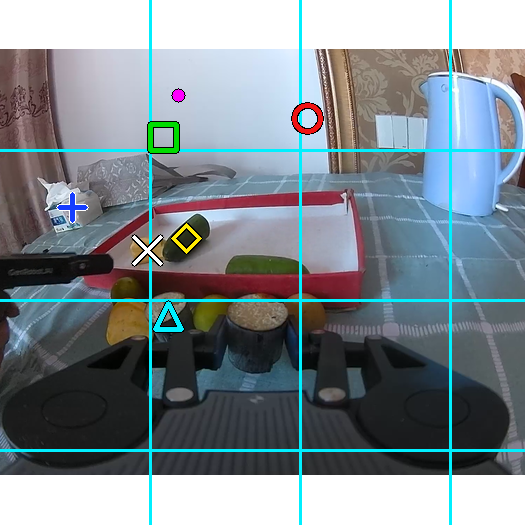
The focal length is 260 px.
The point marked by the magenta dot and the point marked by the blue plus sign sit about 526 mm from each other.
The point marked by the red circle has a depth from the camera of 679 mm.
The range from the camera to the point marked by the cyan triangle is 172 mm.
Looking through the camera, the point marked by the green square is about 823 mm away.
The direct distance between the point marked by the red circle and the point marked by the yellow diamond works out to 590 mm.
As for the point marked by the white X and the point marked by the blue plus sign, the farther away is the point marked by the blue plus sign.
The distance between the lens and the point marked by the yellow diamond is 301 mm.
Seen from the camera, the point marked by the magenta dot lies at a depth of 726 mm.
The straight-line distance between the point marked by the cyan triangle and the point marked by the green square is 866 mm.
